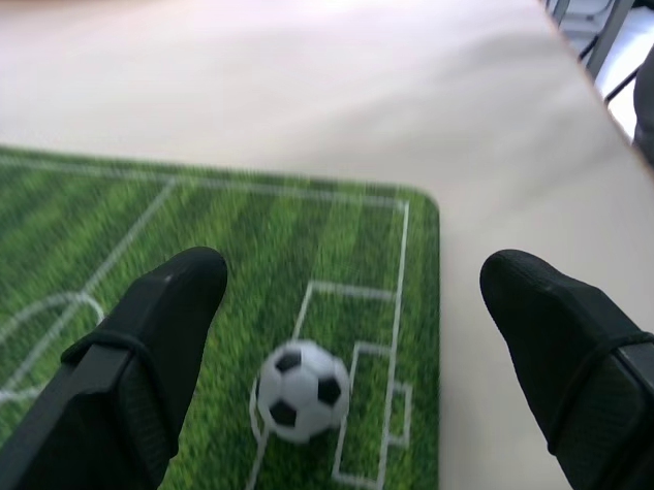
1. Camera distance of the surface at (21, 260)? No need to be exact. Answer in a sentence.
Measured from the camera, the surface at (21, 260) is 14 cm away.
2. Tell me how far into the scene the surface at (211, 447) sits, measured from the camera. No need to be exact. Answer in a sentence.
By my estimate, the surface at (211, 447) is 9 cm from the camera.
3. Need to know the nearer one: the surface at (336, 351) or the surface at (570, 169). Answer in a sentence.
Between the surface at (336, 351) and the surface at (570, 169), the lens is nearest to the surface at (336, 351).
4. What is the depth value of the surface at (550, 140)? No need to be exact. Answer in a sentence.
The surface at (550, 140) sits 20 cm from the camera.
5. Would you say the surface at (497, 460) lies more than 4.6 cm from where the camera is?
Yep.
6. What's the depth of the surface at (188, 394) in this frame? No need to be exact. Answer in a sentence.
From the lens, the surface at (188, 394) is about 9 cm away.
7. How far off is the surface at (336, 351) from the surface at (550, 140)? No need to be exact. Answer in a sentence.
Measured in 3D, the distance from the surface at (550, 140) to the surface at (336, 351) is 16 cm.
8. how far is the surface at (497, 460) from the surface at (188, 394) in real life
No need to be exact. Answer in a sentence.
The surface at (188, 394) and the surface at (497, 460) are 7 cm apart.
